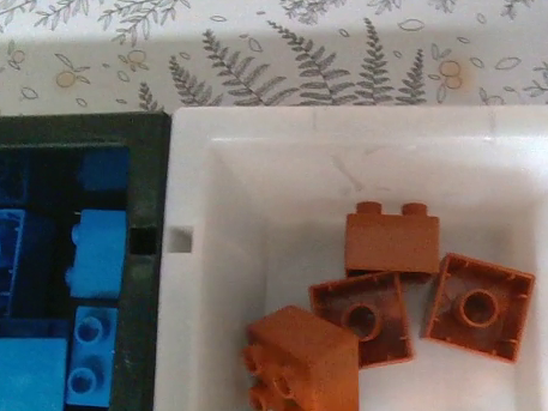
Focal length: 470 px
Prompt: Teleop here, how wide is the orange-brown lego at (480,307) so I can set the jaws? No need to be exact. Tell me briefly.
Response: Something like 3 cm.

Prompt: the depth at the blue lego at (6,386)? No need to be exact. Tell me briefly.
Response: Somewhere near 14 cm.

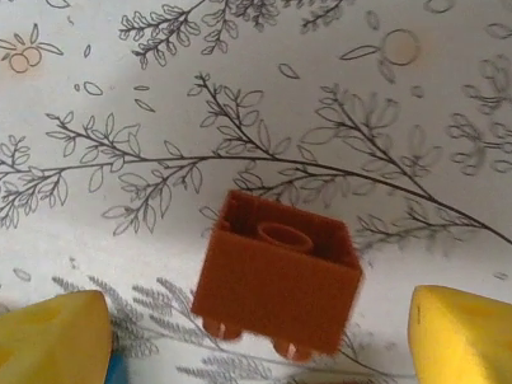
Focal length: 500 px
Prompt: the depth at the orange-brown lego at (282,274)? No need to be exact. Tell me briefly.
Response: Somewhere near 10 cm.

